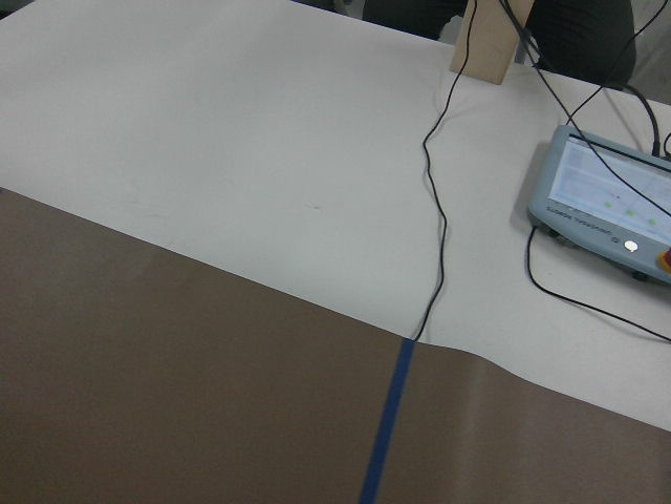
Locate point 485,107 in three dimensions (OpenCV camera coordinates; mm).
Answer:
(249, -245, 811)

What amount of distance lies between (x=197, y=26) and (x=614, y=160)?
2.383ft

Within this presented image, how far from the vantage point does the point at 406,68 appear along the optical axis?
2.822ft

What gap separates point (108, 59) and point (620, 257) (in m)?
0.805

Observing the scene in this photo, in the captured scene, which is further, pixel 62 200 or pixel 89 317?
pixel 62 200

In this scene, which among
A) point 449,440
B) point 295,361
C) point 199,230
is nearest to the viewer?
point 449,440

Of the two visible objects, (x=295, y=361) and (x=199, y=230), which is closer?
(x=295, y=361)

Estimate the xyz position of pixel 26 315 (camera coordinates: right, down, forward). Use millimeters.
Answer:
(-242, 47, 380)

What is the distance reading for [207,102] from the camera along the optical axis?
74.7cm

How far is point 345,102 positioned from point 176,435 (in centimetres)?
59.1

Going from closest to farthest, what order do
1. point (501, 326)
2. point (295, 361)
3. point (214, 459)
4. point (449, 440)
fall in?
point (214, 459) → point (449, 440) → point (295, 361) → point (501, 326)

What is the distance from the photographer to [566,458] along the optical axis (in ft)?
1.166

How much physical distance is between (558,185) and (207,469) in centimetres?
55.7

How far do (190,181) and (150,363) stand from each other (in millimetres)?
334

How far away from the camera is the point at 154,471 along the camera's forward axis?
1.056 feet

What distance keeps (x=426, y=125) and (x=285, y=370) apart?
519mm

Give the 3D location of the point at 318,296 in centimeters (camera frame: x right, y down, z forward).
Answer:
(-2.0, 4.7, 55.3)

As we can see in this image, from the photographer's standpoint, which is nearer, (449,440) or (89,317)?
(449,440)

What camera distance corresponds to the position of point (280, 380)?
37.0cm

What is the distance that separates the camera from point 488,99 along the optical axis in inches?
32.55

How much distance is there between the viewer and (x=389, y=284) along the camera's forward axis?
572 mm

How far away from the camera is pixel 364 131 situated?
74.2 cm

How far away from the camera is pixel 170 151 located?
674 millimetres
